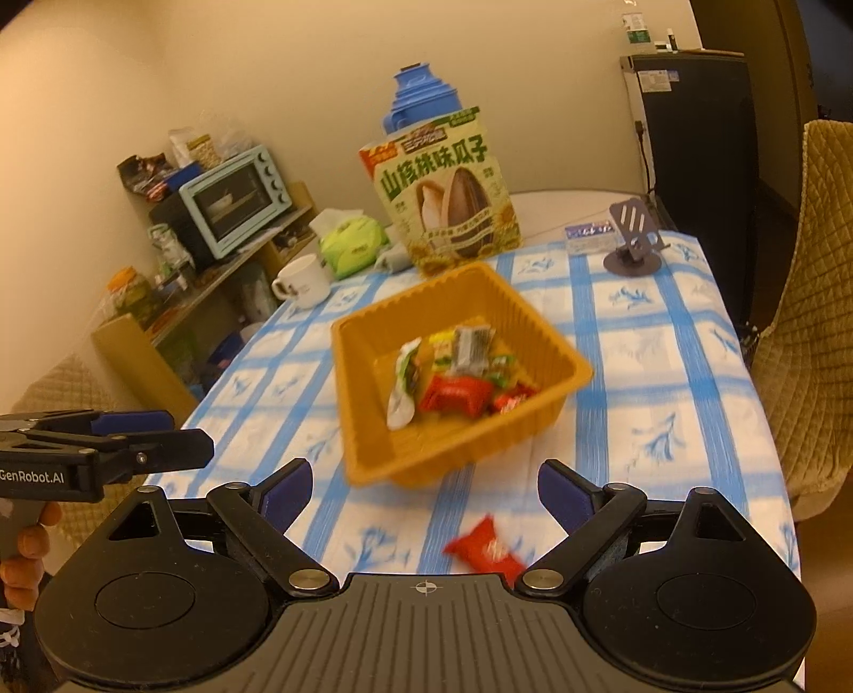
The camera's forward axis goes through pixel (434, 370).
Q1. xyz of the small red-wrapped candy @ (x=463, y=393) relative to the camera, in cm, axes x forward, y left, z up.
A1. (38.4, -3.6, -2.4)

